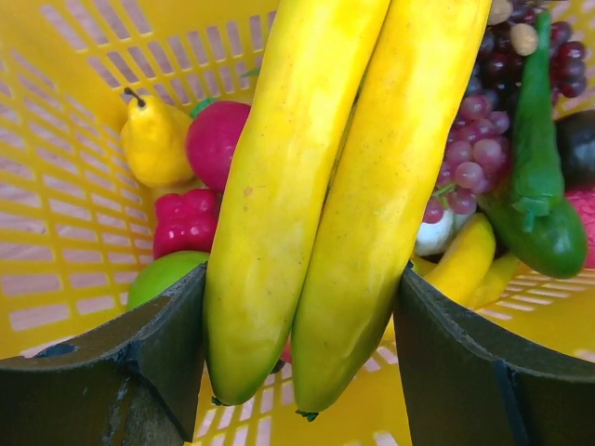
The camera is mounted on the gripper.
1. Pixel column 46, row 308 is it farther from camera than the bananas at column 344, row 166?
yes
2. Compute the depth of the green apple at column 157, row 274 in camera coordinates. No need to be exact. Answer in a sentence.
The z-distance from the camera to the green apple at column 157, row 274 is 26cm.
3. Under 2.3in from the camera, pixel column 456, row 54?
no
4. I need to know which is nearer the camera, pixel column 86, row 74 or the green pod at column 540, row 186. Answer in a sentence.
Looking at pixel column 86, row 74 and the green pod at column 540, row 186, the camera sits closer to the green pod at column 540, row 186.
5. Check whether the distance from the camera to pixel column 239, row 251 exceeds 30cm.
no
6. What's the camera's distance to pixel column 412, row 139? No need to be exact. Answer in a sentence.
Measured from the camera, pixel column 412, row 139 is 12cm away.
